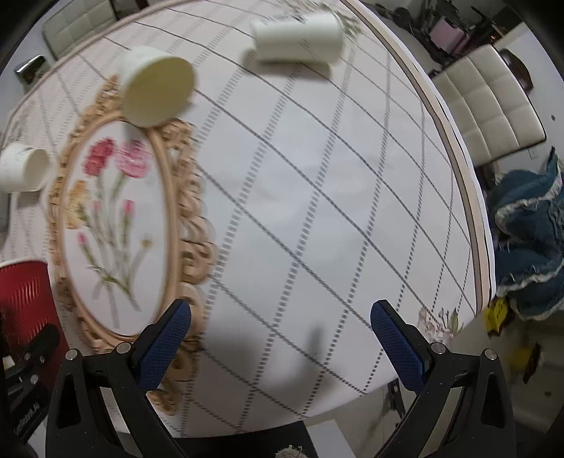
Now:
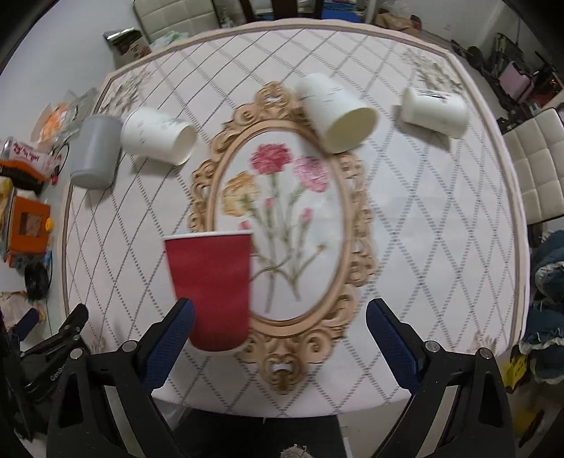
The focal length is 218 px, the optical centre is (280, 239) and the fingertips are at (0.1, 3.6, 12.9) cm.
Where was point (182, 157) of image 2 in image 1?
[38, 182]
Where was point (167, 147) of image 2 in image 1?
[20, 178]
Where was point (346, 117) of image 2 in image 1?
[140, 78]
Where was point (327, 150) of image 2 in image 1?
[141, 126]
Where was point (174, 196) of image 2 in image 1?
[39, 223]
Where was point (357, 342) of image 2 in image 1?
[221, 354]
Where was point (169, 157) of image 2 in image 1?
[25, 186]
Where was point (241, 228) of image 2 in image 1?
[79, 241]
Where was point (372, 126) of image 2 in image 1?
[193, 78]
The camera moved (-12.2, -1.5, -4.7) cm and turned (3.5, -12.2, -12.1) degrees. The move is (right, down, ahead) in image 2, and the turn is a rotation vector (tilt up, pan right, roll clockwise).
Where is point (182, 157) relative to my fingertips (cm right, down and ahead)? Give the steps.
Match in image 1: (38, 182)
Lens distortion: too large to triangulate
Depth by eye ≈ 24.1 cm
Right of the camera ≈ -12.4 cm
Down from the camera ≈ -10.4 cm
Offset = (right, down, depth) − fingertips = (-12.4, -10.4, 24.1) − (0.1, 3.6, 12.9) = (-12.5, -14.0, 11.2) cm
Is that point where the fingertips would close? no
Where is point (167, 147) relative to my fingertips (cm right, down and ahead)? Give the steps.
Match in image 1: (20, 178)
Lens distortion: too large to triangulate
Depth by eye ≈ 20.9 cm
Right of the camera ≈ -12.9 cm
Down from the camera ≈ -10.5 cm
Offset = (right, down, depth) − fingertips = (-12.9, -10.5, 20.9) − (0.1, 3.6, 12.9) = (-13.0, -14.1, 8.0) cm
Is that point where the fingertips would close? no
